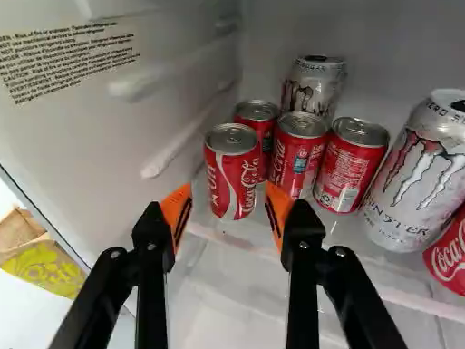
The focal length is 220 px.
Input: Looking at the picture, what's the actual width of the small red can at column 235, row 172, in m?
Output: Something like 0.050 metres.
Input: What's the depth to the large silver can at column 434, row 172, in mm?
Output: Roughly 161 millimetres.
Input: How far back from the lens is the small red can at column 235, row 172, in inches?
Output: The small red can at column 235, row 172 sits about 8.2 inches away.
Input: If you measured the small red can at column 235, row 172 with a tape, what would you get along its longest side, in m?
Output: Looks like 0.111 metres.
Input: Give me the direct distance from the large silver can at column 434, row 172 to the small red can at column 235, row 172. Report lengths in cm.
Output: Estimated: 15.7 centimetres.
